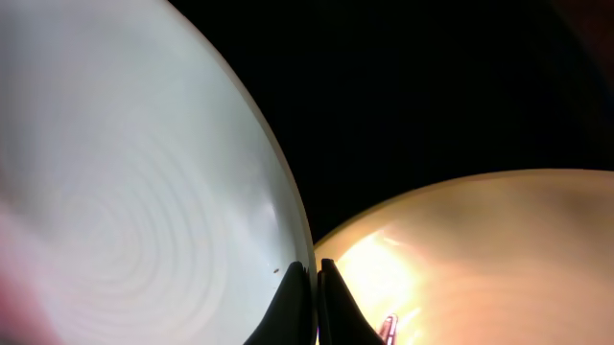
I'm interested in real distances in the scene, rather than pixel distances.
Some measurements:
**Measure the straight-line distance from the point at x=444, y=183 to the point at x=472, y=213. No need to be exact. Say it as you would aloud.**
fourteen millimetres

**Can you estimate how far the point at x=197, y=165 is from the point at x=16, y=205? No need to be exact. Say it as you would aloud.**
eighty-five millimetres

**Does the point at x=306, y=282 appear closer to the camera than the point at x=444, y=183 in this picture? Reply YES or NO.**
YES

